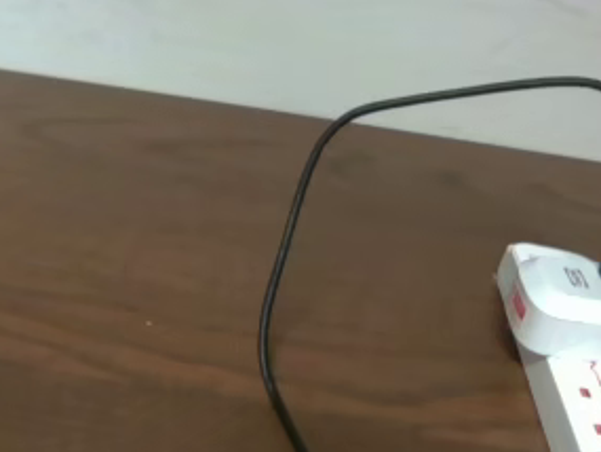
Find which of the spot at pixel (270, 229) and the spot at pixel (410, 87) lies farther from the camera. spot at pixel (410, 87)
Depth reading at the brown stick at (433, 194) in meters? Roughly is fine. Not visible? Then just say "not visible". not visible
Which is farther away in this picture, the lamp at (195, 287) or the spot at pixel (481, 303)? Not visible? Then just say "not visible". not visible
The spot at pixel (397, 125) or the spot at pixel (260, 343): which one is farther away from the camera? spot at pixel (397, 125)
